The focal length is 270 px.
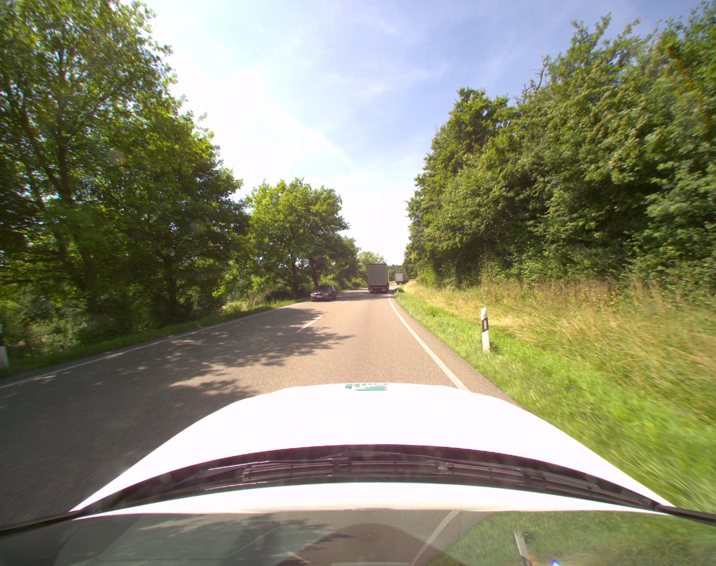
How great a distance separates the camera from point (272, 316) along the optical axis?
42.2 ft

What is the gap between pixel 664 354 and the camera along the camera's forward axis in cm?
375

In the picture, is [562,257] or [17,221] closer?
[17,221]

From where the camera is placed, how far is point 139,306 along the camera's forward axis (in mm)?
12593

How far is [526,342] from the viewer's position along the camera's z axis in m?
6.25

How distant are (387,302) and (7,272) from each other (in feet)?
58.2

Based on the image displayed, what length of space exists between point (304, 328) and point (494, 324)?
6.33 m

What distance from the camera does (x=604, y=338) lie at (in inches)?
190

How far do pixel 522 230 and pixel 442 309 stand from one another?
481 centimetres

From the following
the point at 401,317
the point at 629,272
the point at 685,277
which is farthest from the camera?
the point at 401,317

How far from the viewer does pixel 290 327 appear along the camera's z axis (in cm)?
950

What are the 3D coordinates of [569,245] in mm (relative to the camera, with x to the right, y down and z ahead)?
(7249, -1253, 9396)

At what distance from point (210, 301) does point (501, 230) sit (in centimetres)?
3811

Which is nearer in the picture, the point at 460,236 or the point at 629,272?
the point at 629,272

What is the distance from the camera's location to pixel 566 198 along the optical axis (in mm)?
7650

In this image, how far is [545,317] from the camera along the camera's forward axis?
6.03 meters

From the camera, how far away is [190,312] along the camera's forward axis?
1390cm

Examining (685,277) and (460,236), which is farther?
(460,236)

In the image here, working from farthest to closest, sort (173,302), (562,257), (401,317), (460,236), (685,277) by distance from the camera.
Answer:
(460,236), (173,302), (401,317), (562,257), (685,277)

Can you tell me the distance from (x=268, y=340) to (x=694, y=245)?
982cm

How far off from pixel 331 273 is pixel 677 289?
160 feet

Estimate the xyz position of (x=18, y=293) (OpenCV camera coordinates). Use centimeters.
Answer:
(-1474, 53, 1147)

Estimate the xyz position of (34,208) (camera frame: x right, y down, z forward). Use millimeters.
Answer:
(-8603, -1895, 7020)
